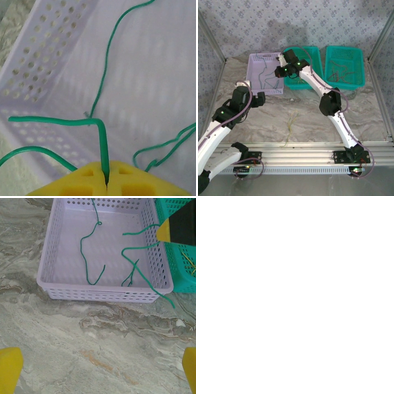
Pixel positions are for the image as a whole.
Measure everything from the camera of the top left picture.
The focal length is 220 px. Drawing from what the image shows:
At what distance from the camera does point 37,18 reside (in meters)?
0.25

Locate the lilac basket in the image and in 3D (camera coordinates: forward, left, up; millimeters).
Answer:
(38, 64), at (284, 78, 44)

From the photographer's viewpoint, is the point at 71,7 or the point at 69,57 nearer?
the point at 71,7

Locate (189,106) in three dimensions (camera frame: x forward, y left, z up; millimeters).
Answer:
(213, -91, -9)

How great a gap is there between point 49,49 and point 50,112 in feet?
0.29

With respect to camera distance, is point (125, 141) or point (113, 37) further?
point (113, 37)

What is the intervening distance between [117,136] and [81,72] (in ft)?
0.34

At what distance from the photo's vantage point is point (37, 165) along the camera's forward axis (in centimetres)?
20.1

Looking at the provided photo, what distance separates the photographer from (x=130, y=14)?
0.27 metres

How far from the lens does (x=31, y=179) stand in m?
0.32

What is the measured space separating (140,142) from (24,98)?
6.48 inches

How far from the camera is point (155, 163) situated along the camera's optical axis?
220 mm

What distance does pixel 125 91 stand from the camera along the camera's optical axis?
0.838ft

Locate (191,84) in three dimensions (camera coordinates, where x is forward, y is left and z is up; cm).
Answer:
(21.6, -9.5, 1.4)

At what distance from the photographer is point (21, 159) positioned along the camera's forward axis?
1.092 feet

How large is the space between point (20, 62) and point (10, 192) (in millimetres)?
201

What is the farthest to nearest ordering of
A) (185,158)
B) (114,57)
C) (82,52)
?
(82,52) > (114,57) > (185,158)

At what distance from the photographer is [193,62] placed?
0.717ft
